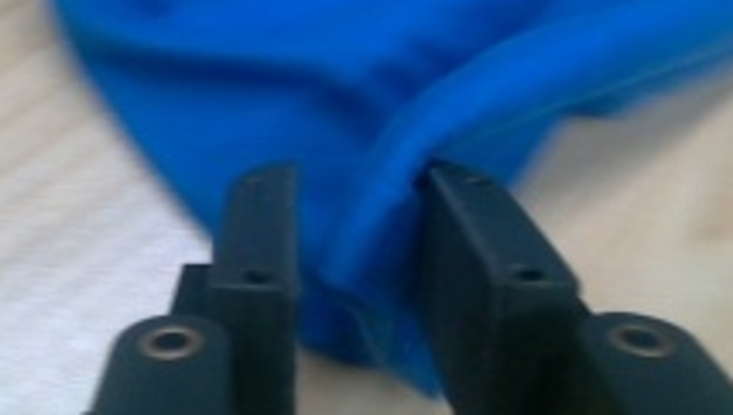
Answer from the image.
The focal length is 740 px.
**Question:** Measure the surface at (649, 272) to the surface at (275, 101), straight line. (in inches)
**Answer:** Around 3.1 in.

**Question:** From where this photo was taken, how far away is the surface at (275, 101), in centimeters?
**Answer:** Looks like 12.7 cm.

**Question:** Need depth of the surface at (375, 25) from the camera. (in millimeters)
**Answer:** About 135 mm from the camera.

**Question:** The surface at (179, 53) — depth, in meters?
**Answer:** The depth is 0.122 m.

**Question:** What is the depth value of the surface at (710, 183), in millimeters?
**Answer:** It's roughly 160 mm from the lens.

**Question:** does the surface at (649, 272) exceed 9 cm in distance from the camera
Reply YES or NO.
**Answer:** YES

